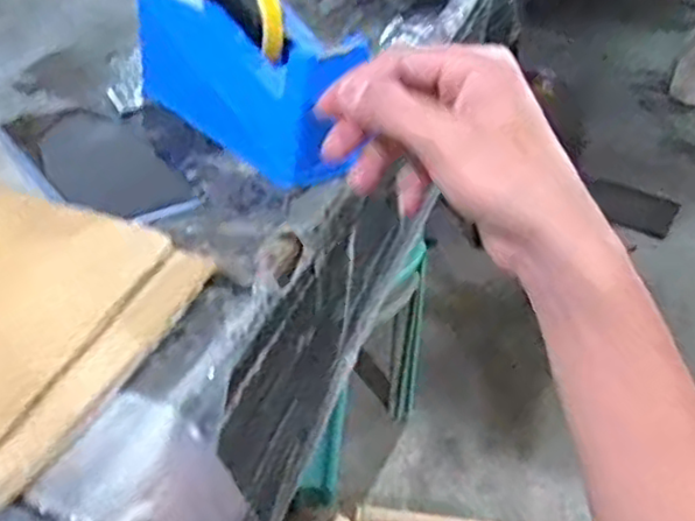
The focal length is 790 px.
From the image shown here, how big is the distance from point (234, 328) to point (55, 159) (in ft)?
0.697

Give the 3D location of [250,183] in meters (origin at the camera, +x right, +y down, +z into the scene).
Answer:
(-0.064, -0.051, 0.526)

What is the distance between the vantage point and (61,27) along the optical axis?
71.8cm

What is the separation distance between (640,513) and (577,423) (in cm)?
4.8

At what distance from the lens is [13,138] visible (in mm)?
552

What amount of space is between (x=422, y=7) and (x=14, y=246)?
0.573 m

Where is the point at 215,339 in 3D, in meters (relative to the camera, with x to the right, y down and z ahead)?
(-0.065, 0.039, 0.394)

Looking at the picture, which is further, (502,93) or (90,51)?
(90,51)

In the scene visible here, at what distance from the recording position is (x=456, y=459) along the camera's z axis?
1.369 metres

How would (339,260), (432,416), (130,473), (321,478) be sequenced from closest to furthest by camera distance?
(130,473) < (339,260) < (321,478) < (432,416)

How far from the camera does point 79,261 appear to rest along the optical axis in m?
0.412

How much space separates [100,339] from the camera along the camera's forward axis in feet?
1.242

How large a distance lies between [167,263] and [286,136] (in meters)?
0.130

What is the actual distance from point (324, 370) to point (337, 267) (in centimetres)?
9.0

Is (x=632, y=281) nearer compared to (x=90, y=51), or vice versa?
(x=632, y=281)

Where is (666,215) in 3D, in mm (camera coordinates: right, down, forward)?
(885, -126, 2137)

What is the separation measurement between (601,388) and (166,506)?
0.196 m

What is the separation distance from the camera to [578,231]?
33.6 centimetres

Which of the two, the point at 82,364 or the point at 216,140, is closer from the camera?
the point at 82,364

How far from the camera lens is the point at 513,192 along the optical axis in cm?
33.9

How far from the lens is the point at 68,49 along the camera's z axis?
2.229 feet

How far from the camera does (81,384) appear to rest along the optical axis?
1.177ft

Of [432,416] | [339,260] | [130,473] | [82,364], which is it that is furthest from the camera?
[432,416]
